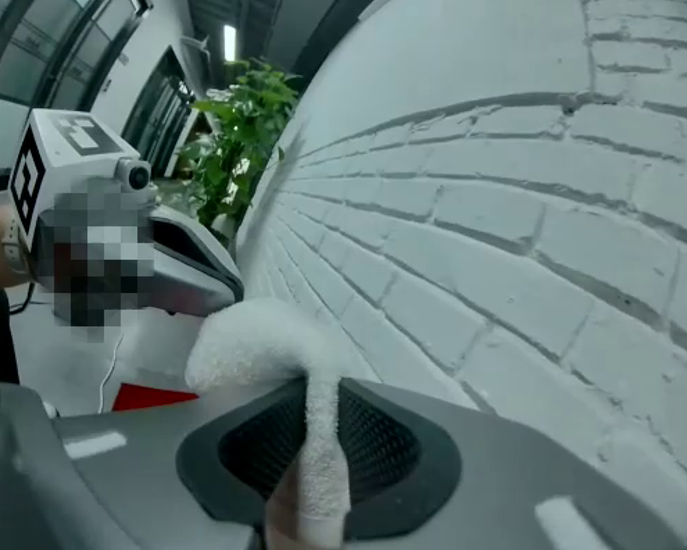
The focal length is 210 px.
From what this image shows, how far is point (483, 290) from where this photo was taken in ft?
0.575

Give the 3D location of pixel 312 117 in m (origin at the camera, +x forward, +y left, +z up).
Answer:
(1.137, 0.178, 1.004)

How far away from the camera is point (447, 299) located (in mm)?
202

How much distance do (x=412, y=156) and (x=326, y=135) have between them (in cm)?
57.5

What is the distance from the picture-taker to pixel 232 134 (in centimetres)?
98.8

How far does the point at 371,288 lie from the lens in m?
0.299

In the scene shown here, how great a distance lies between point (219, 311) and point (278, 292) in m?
0.513

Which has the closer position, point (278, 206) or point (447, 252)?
point (447, 252)

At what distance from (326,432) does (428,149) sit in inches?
14.01

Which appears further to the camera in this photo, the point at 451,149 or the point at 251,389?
the point at 451,149

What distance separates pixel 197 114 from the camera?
15.459ft

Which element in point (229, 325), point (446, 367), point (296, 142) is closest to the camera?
point (229, 325)

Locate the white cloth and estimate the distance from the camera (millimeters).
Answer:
[249, 343], 108 millimeters

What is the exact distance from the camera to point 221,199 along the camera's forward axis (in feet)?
3.815

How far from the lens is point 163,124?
4271mm

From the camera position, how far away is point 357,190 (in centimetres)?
41.4

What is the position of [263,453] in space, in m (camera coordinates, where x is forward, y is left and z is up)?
(0.061, 0.029, -0.068)

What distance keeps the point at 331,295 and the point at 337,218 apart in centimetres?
17.4
